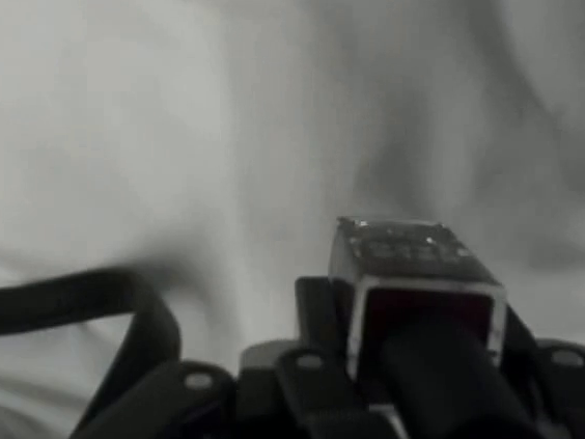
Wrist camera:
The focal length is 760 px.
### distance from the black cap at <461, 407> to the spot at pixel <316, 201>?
113 mm.

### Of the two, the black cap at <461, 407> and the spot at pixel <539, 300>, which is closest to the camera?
The black cap at <461, 407>.

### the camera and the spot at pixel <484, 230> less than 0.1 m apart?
Nope.

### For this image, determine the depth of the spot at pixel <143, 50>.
211 mm.

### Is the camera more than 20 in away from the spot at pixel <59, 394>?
Nope.

